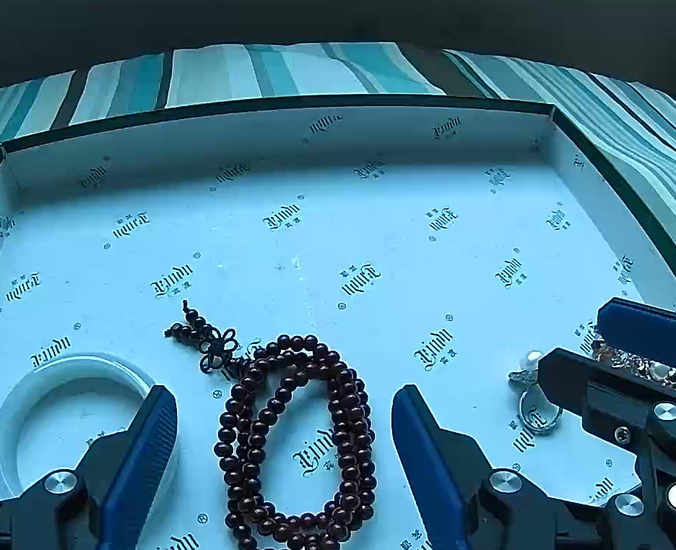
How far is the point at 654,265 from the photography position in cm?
18.9

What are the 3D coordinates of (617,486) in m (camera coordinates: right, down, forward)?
(0.113, 0.080, 0.134)

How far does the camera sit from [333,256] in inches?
7.61

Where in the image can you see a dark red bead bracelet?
(296,447)

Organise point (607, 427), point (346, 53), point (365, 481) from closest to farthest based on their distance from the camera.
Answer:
point (607, 427) < point (365, 481) < point (346, 53)

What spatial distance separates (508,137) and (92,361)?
0.257m

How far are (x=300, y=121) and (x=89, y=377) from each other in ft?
0.528

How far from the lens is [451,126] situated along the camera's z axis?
24.6cm

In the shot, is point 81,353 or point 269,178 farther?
point 269,178

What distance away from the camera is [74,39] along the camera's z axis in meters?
0.486

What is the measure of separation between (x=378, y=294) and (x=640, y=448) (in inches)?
4.67

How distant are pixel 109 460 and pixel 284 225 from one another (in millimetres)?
141

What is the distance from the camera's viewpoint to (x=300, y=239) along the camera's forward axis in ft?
0.647

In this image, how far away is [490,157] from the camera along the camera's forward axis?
10.16 inches

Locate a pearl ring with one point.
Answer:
(531, 396)

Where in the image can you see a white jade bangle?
(68, 418)

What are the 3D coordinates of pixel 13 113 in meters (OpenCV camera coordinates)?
(-0.280, -0.146, 0.294)

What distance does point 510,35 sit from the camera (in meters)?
0.670

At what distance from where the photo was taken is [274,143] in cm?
22.7

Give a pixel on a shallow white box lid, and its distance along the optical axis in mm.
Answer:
(357, 157), 241 mm

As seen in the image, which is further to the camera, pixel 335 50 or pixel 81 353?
pixel 335 50
